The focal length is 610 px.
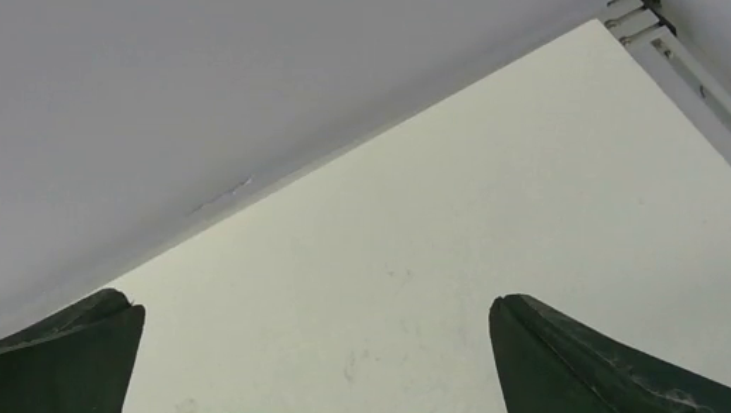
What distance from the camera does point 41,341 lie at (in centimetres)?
9.8

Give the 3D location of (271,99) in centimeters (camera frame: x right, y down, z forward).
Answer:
(-9.7, -10.9, 62.5)

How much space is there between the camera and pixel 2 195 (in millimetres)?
633

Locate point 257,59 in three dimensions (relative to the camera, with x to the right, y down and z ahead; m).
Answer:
(-0.105, -0.140, 0.587)

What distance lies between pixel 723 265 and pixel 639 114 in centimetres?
15.3

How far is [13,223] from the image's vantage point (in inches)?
26.22

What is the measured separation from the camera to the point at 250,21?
1.821ft

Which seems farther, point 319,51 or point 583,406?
point 319,51

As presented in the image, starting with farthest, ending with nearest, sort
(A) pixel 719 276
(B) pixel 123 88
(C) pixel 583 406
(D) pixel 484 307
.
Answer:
(B) pixel 123 88 > (D) pixel 484 307 > (A) pixel 719 276 > (C) pixel 583 406

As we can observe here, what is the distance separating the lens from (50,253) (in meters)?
0.715

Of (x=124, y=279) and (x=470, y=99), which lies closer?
(x=470, y=99)

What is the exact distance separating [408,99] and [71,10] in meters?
0.338

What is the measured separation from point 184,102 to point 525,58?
34.2 centimetres

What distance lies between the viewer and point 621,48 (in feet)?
1.902

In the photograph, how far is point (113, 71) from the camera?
557mm

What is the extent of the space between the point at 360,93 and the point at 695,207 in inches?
12.97

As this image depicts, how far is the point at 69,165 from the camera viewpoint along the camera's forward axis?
62.4cm

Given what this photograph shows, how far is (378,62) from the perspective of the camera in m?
0.623

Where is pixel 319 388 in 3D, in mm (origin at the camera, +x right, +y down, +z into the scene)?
(-40, 157, 523)

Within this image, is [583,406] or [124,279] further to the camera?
[124,279]

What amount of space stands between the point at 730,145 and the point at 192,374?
511 millimetres

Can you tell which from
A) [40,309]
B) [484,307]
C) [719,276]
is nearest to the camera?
[719,276]

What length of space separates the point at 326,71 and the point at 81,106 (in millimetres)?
241
